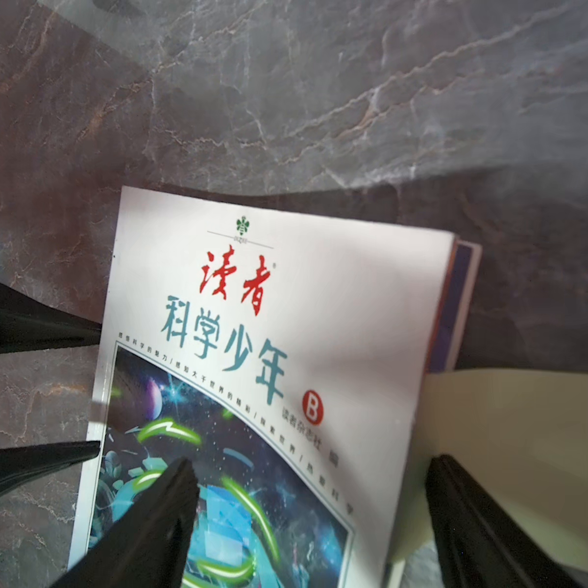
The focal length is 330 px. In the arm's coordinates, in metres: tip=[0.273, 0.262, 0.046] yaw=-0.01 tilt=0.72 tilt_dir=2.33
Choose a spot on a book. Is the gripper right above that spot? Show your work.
Book: at (276, 335)
Spot straight below the gripper: (343, 449)
Gap right in the picture ≈ -0.032 m
Gap up in the picture ≈ 0.035 m
Picture right, in the arm's axes = (cos(yaw), sin(yaw)) = (cos(-0.01), sin(-0.01)) = (1.000, -0.010)
Picture up, in the arm's axes = (-sin(yaw), cos(yaw)) = (0.010, 1.000)
Move = gap right × picture right + gap up × picture up = -0.032 × (1.000, -0.010) + 0.035 × (0.010, 1.000) = (-0.032, 0.035) m
Goal = tip + move = (0.273, 0.262) + (-0.032, 0.035) = (0.241, 0.297) m
Distance to move = √((-0.032)² + 0.035²) = 0.047 m
Lined up (within 0.02 m)? 0.047 ≥ 0.02, so no
